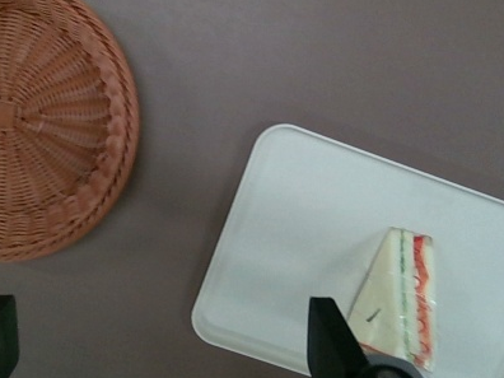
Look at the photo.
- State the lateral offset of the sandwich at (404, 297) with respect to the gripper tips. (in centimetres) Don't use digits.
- twenty-two centimetres to the right
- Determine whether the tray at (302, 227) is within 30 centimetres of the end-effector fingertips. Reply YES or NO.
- NO
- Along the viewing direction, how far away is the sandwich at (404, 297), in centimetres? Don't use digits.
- fifty centimetres
